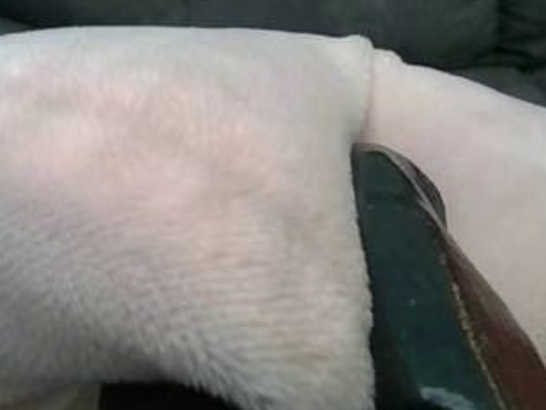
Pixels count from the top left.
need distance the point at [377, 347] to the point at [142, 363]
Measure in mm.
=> Roughly 19 millimetres.
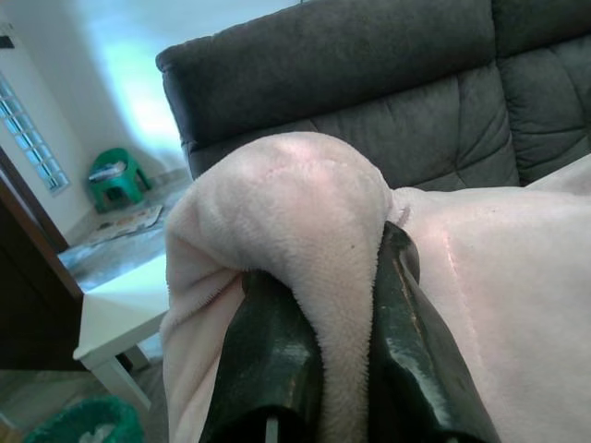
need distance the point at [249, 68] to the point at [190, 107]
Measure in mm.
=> Roughly 143 millimetres.
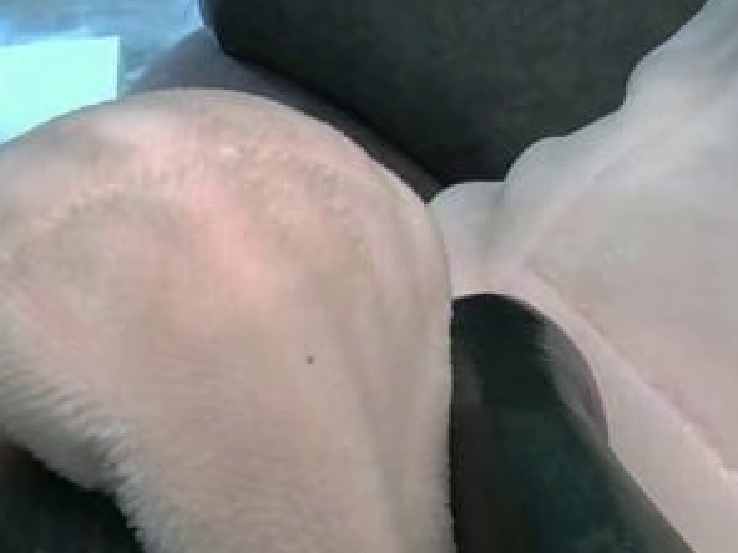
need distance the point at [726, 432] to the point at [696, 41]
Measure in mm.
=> Roughly 79 millimetres.
